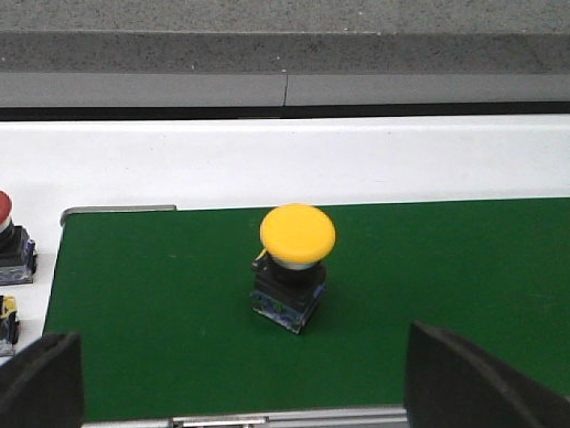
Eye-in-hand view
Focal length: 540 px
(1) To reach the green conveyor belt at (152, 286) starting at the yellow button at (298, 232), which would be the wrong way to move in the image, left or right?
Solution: right
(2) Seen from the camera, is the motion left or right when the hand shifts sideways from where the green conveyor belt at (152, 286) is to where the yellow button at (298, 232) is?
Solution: right
